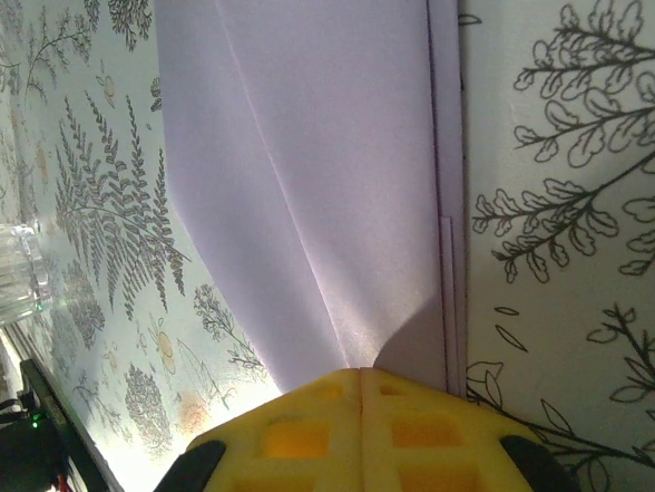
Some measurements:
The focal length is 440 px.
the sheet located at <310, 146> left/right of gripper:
left
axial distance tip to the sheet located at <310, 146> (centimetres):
2
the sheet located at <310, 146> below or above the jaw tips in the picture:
above
